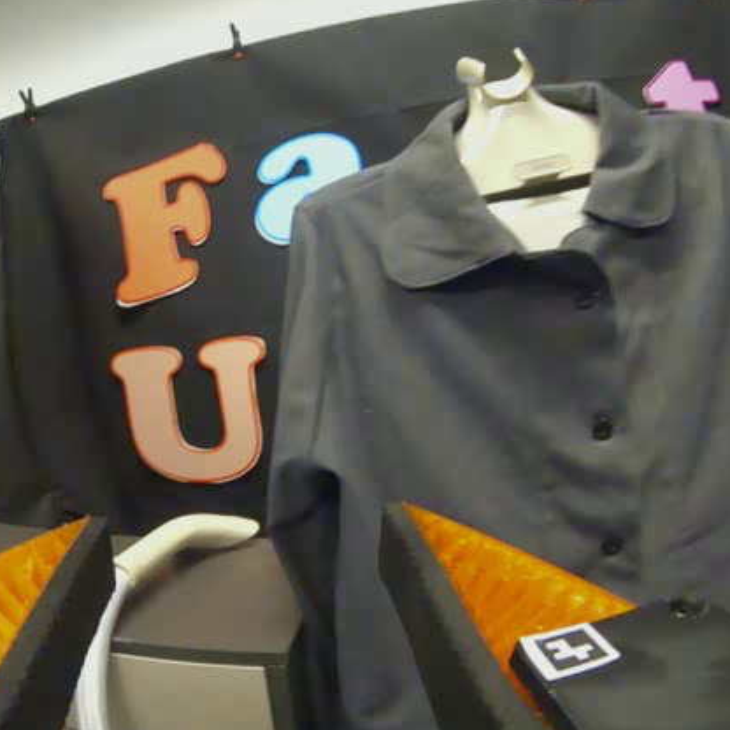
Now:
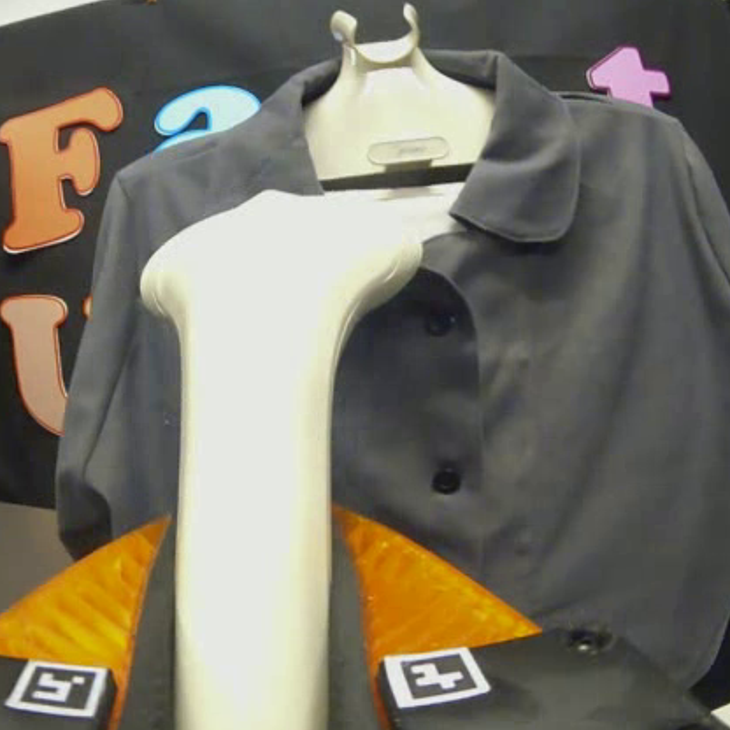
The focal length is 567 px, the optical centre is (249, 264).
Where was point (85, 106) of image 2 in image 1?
[188, 160]
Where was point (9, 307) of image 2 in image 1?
[121, 361]
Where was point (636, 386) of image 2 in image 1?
out of view
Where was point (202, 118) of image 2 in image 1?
[302, 165]
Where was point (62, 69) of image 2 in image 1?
[159, 126]
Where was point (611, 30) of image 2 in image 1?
[658, 46]
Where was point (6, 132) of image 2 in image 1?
[112, 190]
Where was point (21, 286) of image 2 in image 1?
[134, 339]
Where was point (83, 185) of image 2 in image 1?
[196, 235]
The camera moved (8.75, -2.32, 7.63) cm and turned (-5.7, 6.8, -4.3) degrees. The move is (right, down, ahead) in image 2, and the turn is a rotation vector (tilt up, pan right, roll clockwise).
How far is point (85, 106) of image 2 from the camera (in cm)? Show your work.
In image 1: (188, 160)
Lens distortion: too large to triangulate
Estimated depth ≈ 109.7 cm
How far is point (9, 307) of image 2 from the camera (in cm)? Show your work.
In image 1: (121, 361)
Lens distortion: too large to triangulate
Estimated depth ≈ 110.1 cm
